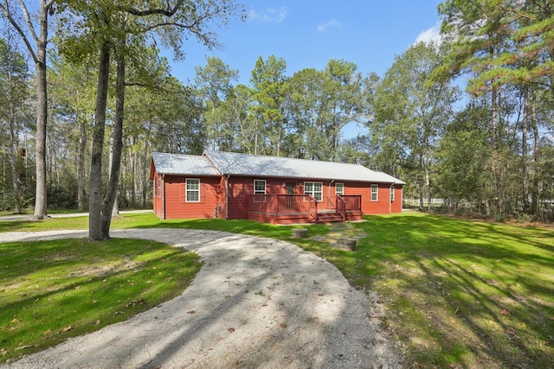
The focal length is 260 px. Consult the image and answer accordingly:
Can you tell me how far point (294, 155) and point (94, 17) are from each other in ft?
109

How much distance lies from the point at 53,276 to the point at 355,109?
122 feet

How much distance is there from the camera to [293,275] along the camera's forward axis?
213 inches

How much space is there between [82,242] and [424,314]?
9.25 m

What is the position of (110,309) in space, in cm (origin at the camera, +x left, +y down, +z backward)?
(245, 185, -377)

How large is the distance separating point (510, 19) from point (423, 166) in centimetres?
2044

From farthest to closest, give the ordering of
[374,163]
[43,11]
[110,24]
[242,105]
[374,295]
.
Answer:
[374,163] > [242,105] > [43,11] > [110,24] > [374,295]

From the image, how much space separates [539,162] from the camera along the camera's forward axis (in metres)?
15.7

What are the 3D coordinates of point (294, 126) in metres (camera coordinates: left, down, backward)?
(-2.65, -8.67, -38.28)

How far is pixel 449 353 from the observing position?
290 cm

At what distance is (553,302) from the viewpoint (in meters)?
4.40

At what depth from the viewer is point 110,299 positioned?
4.12 meters

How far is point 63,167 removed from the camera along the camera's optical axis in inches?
1416

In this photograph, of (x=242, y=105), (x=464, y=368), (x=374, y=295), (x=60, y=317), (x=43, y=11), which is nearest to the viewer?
(x=464, y=368)

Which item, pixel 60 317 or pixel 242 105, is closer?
pixel 60 317

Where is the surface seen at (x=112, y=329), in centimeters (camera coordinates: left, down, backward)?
(205, 181, -320)

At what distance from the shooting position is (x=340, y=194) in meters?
19.6

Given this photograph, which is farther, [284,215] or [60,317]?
[284,215]

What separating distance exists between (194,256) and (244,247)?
1.63 m

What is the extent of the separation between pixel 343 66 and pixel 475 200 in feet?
79.0

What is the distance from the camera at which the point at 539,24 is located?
9.15 meters

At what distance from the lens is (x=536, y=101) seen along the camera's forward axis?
2250 cm

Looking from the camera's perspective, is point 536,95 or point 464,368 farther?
point 536,95
